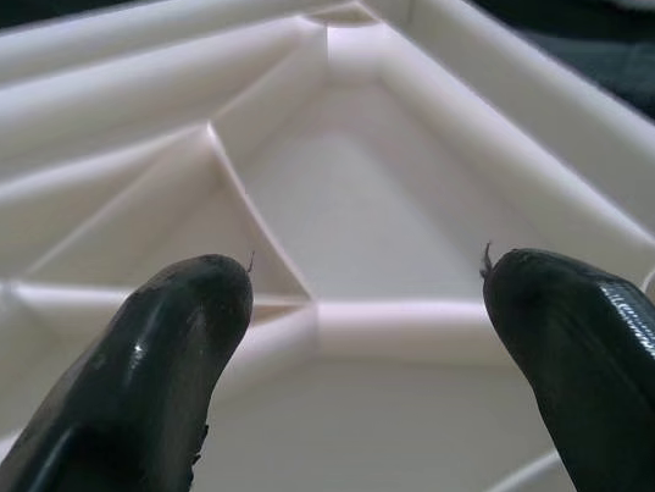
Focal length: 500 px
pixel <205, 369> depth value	3 in
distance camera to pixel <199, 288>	3 in
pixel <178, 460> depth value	3 in
